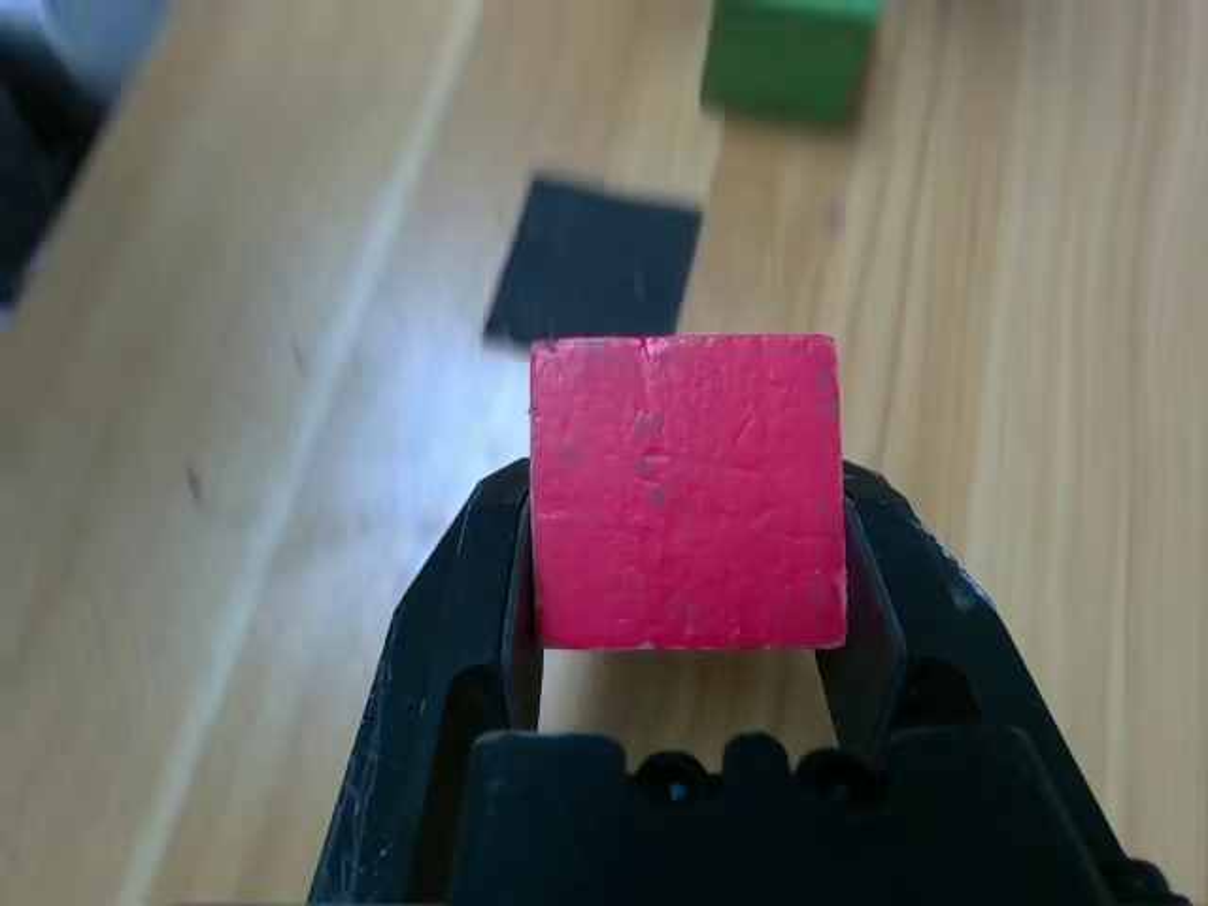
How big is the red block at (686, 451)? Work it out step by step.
Real size ≈ 4.2 cm
Edge pixels: (684, 337), (690, 650)
Apparent size = √((690 - 684)² + (650 - 337)²) = 313 px
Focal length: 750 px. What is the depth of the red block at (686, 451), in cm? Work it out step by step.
Distance = focal length × real size / apparent size = 750 × 4.2 / 313 = 10.1 cm
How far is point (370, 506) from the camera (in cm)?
17.3
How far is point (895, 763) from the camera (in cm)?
6.2
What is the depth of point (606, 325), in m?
0.186
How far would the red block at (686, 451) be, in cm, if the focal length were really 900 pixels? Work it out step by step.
Distance = focal length × real size / apparent size = 900 × 4.2 / 313 = 12.1 cm
